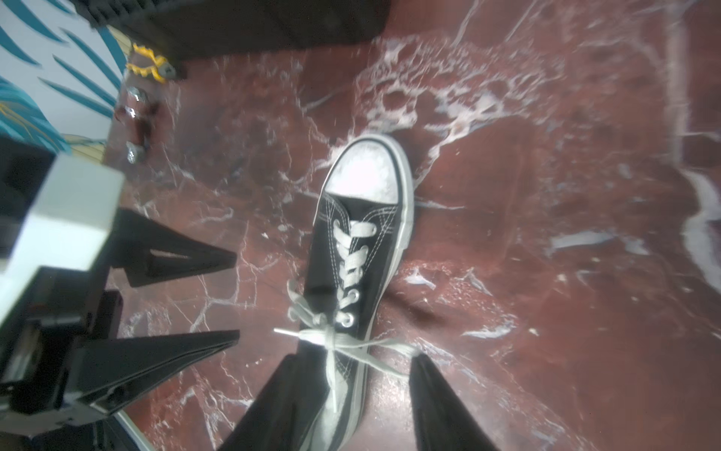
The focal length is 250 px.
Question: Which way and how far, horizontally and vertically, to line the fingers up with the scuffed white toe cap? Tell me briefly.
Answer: Jog 0.004 m right and 0.027 m up.

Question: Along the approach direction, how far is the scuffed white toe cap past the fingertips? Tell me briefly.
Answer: Something like 0.135 m.

